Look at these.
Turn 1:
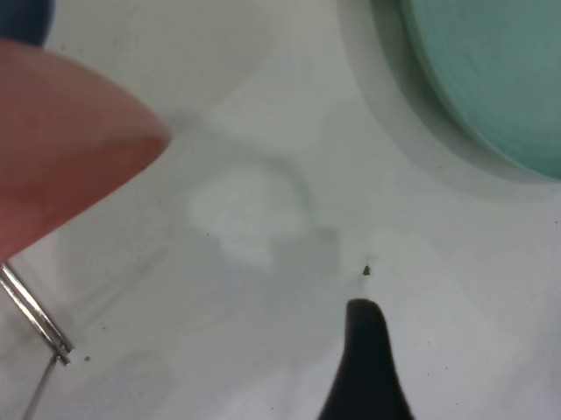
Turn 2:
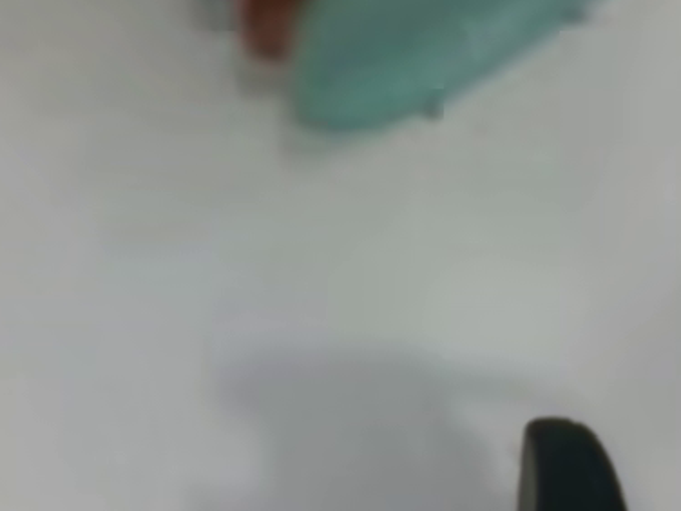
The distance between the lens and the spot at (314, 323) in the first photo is 24.9 cm.
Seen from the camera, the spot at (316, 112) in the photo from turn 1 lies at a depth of 24.5 cm.
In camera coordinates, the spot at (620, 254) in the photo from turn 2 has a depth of 52.6 cm.
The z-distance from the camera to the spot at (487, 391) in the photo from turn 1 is 28.3 cm.
